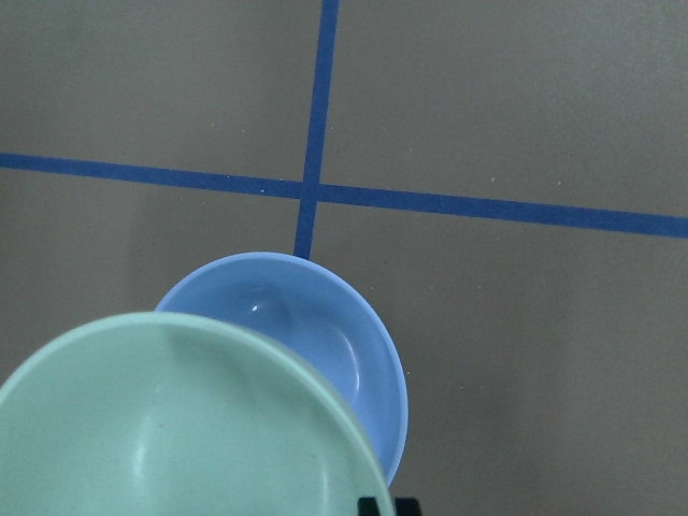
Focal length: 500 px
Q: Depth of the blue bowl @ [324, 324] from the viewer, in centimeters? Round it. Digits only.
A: 26
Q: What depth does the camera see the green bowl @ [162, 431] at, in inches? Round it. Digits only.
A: 8
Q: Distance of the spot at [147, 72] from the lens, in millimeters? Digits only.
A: 300
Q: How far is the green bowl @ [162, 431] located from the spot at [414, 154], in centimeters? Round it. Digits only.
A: 18
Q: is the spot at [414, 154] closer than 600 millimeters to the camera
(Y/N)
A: Y
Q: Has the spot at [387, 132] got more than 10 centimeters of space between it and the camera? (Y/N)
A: Y
